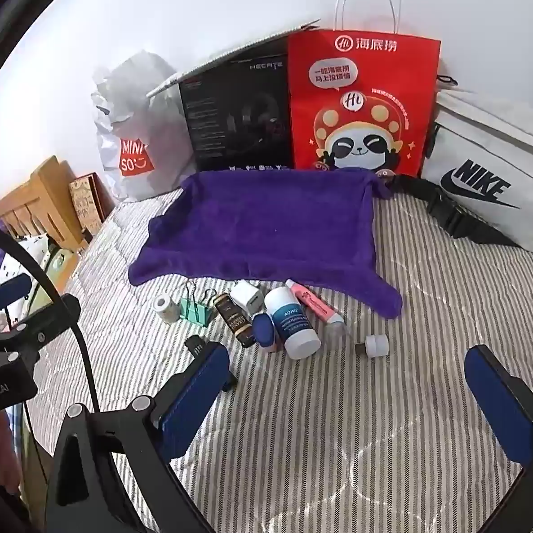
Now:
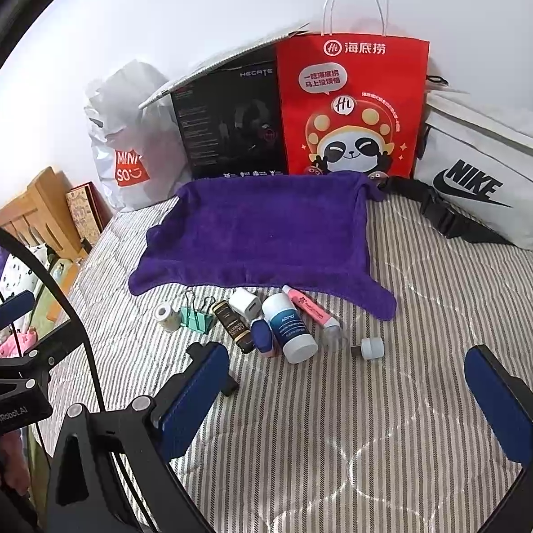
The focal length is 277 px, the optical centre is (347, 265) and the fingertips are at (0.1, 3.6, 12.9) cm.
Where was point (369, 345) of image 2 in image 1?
[374, 342]
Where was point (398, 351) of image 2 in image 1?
[403, 349]
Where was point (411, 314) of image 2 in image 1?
[417, 313]
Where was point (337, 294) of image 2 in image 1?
[341, 290]
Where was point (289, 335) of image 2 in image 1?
[291, 330]
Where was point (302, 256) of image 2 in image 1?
[306, 252]
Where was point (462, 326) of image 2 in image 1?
[468, 326]
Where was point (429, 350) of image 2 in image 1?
[434, 350]
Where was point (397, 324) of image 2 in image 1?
[403, 322]
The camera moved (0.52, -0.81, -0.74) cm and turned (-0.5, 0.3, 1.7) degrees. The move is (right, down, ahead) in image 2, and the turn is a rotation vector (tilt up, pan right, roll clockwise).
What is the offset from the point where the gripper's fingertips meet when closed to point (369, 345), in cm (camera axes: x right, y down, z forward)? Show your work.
In image 1: (374, 342)
Lens distortion: small
With the camera's turn undone = (374, 342) rotated by (0.5, -0.3, -1.7) degrees = (375, 339)
Shift in x = 375 - 369 = 6 px, too small to triangulate
Estimated depth ~ 28.0 cm
Right of the camera ~ 2.3 cm
Down from the camera ~ 8.3 cm
Offset = (right, down, depth) - fingertips = (2.3, 8.3, 28.0) - (0.1, 3.6, 12.9) = (2.2, 4.7, 15.1) cm
Is that point where the fingertips would close? no
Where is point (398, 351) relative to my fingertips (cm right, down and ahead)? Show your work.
In image 1: (403, 349)
Lens distortion: small
With the camera's turn undone = (403, 349) rotated by (0.5, -0.3, -1.7) degrees = (404, 345)
Shift in x = 404 - 398 = 6 px, too small to triangulate
Estimated depth ~ 29.7 cm
Right of the camera ~ 5.7 cm
Down from the camera ~ 9.6 cm
Offset = (right, down, depth) - fingertips = (5.7, 9.6, 29.7) - (0.1, 3.6, 12.9) = (5.6, 6.0, 16.8) cm
Is that point where the fingertips would close? no
